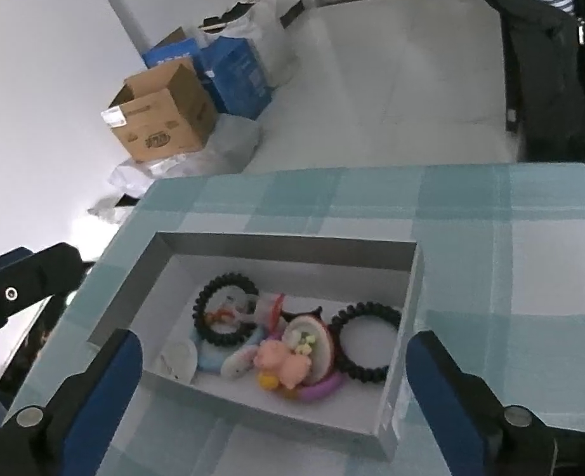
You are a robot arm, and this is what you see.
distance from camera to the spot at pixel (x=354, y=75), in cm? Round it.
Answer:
136
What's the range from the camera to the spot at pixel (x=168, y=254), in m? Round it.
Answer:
0.28
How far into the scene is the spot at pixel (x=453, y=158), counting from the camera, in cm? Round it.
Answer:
90
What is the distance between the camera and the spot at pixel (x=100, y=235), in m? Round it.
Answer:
1.00
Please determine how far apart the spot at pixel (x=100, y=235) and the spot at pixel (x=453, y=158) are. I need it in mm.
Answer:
961
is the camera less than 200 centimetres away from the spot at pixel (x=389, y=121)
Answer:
Yes.
